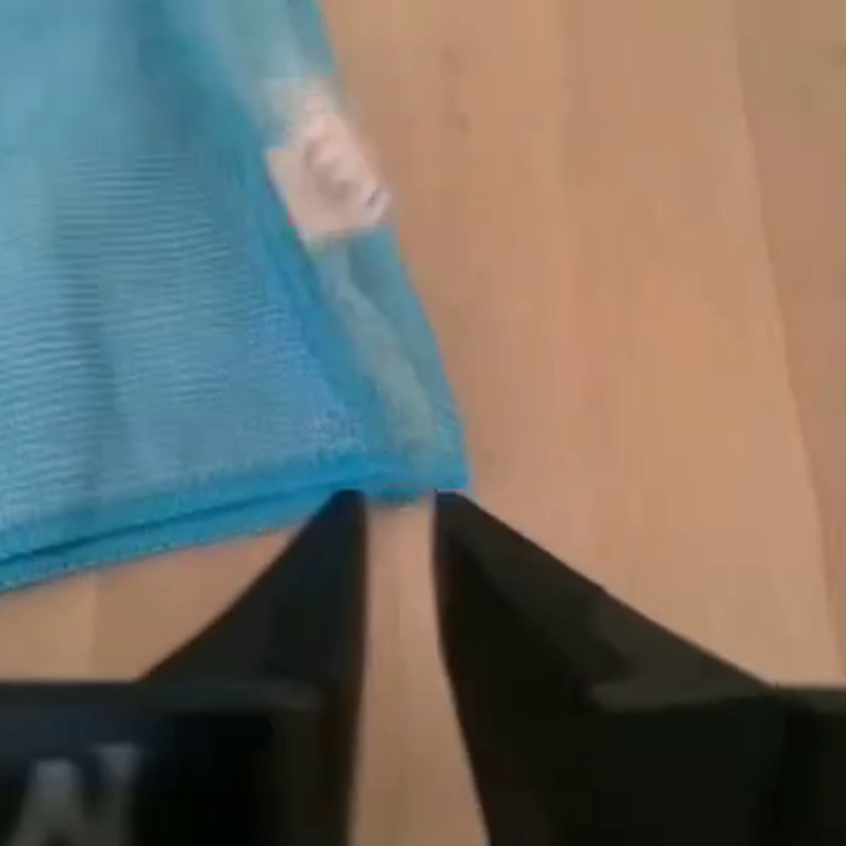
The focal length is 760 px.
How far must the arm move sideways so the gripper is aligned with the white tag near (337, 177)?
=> left: 0.008 metres
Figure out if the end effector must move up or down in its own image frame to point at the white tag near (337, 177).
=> up
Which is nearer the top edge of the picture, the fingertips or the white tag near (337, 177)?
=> the white tag near (337, 177)
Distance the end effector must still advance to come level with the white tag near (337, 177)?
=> 0.079 metres
